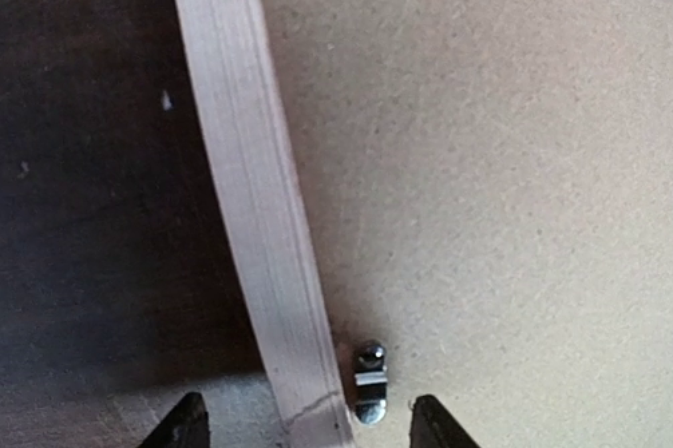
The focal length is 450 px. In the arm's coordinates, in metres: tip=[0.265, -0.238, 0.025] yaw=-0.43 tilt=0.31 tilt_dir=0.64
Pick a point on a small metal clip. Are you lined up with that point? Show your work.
Small metal clip: pixel (368, 383)
Where the gripper would land: (310, 418)
Offset right in the image ≈ 0.015 m
Offset up in the image ≈ 0.004 m
Image right, in the arm's axes = (cos(yaw), sin(yaw)) = (cos(-0.43), sin(-0.43)) = (0.909, -0.417)
Image up, in the arm's axes = (-sin(yaw), cos(yaw)) = (0.417, 0.909)
Move = offset right * image right + offset up * image up = 0.015 * (0.909, -0.417) + 0.004 * (0.417, 0.909) = (0.015, -0.003) m
New position = tip + move = (0.265, -0.238) + (0.015, -0.003) = (0.280, -0.241) m
Distance to move = sqrt(0.015^2 + (-0.003)^2) = 0.015 m
Lined up (within 0.02 m)? 0.015 < 0.02, so yes
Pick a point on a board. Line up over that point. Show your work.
Board: pixel (509, 118)
Where the gripper would land: (310, 418)
Offset right in the image ≈ 0.046 m
Offset up in the image ≈ 0.067 m
Image right, in the arm's axes = (cos(yaw), sin(yaw)) = (cos(-0.43), sin(-0.43)) = (0.909, -0.417)
Image up, in the arm's axes = (-sin(yaw), cos(yaw)) = (0.417, 0.909)
Move = offset right * image right + offset up * image up = 0.046 * (0.909, -0.417) + 0.067 * (0.417, 0.909) = (0.070, 0.042) m
New position = tip + move = (0.265, -0.238) + (0.070, 0.042) = (0.335, -0.196) m
Distance to move = sqrt(0.070^2 + 0.042^2) = 0.082 m
Lined up already (within 0.02 m)? 0.082 >= 0.02, so no
